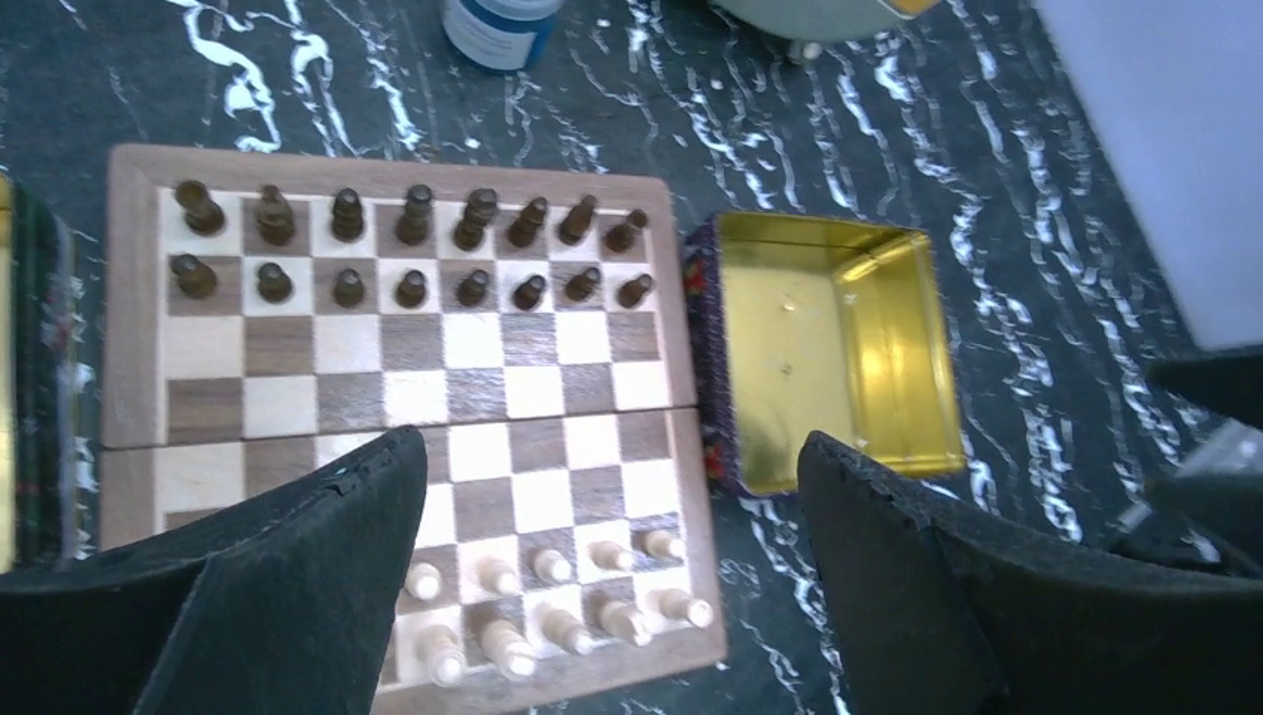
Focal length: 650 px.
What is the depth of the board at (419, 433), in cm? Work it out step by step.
True size ≈ 28.7 cm
Opposite edges: (103, 423), (698, 443)
Size in the image = sqrt((698 - 103)^2 + (443 - 423)^2) = 595 px
Distance = focal length * true size / size in the image = 650 * 28.7 / 595 = 31.4 cm
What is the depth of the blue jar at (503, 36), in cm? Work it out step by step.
True size ≈ 6.0 cm
Opposite edges: (447, 36), (547, 36)
Size in the image = 547 - 447 = 100 px
Distance = focal length * true size / size in the image = 650 * 6.0 / 100 = 39.0 cm
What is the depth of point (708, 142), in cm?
45.1
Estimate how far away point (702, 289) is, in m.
0.378
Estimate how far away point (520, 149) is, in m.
0.398
